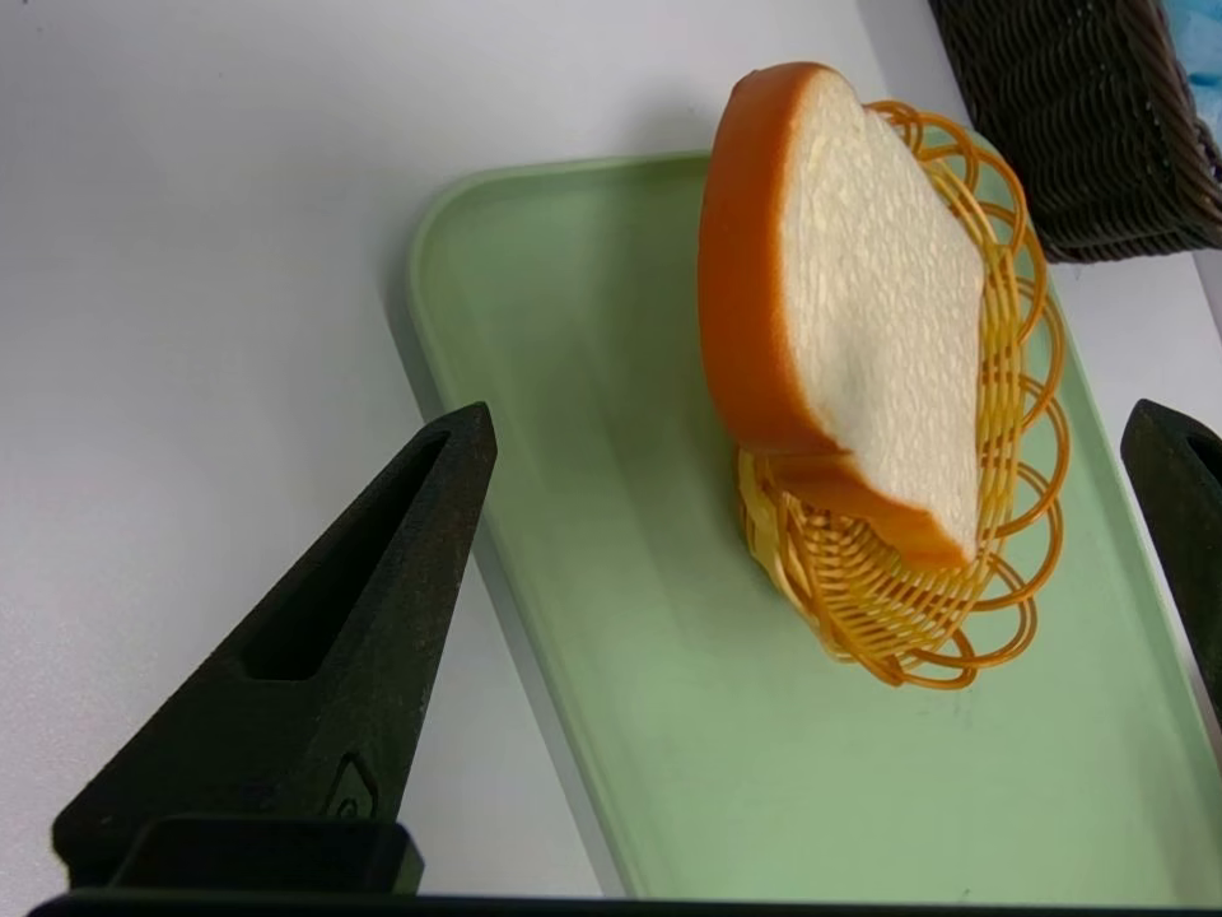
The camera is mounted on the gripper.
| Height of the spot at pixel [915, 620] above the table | 0.034m |
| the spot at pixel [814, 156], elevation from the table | 0.090m |
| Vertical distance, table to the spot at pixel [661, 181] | 0.000m |
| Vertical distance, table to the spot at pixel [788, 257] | 0.093m |
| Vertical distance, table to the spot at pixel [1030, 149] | 0.026m |
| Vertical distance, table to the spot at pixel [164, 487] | 0.000m |
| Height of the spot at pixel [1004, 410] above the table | 0.044m |
